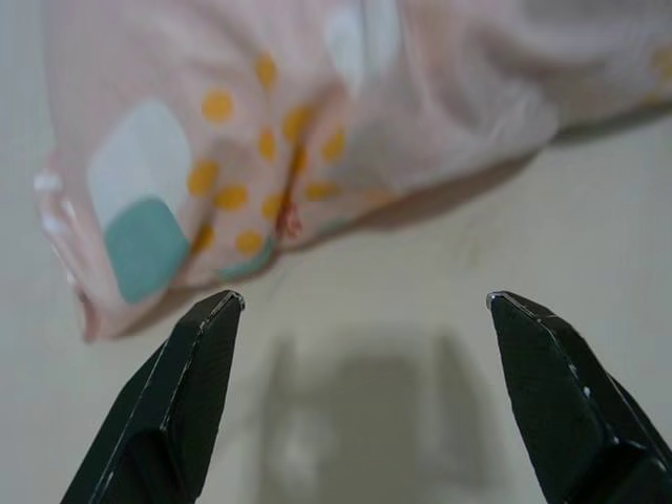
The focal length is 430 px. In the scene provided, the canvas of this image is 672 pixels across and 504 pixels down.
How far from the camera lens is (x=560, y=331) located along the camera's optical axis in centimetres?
8.4

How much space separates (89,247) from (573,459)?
0.722ft

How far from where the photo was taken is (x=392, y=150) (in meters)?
0.173

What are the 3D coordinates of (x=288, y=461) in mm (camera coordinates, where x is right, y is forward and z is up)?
(-23, 189, -93)

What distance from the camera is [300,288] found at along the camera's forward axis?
0.225m

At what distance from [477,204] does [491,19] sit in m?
0.090

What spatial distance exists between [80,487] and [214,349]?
3.4 centimetres

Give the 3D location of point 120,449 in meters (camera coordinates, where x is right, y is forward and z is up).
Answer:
(-0.032, 0.063, -0.029)

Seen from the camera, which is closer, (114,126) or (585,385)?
(585,385)

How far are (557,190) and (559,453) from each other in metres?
0.156

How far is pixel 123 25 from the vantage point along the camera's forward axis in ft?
0.606

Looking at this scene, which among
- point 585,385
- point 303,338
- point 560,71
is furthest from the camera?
point 303,338

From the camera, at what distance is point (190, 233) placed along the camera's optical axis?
0.195 metres

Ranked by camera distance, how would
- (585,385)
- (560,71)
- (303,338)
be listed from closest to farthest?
1. (585,385)
2. (560,71)
3. (303,338)

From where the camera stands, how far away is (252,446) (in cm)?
19.7

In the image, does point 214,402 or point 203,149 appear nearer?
point 214,402

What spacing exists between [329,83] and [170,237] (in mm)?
99

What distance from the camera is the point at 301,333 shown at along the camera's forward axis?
21.4 cm

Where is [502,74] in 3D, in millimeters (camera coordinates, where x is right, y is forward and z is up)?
(61, 159, 66)

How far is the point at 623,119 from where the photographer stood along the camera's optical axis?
20.6cm

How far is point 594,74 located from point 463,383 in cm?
13.4

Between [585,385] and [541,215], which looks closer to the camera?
[585,385]

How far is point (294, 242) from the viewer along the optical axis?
21.8 cm
